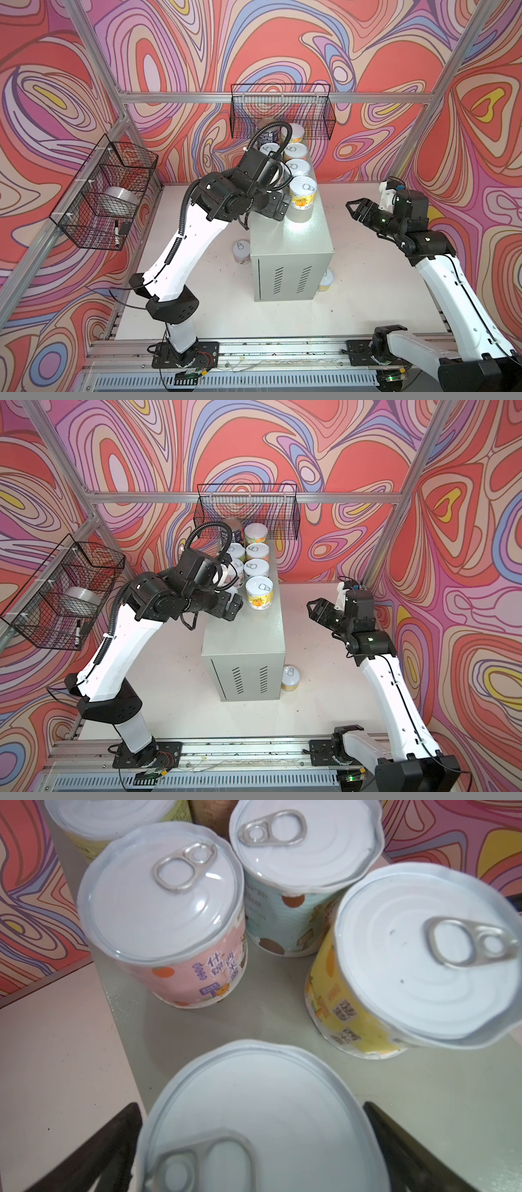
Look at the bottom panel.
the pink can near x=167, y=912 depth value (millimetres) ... 94
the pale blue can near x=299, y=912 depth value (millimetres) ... 109
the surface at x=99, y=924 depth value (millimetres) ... 90
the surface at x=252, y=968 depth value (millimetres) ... 154
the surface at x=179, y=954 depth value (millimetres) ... 88
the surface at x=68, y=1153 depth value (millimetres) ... 414
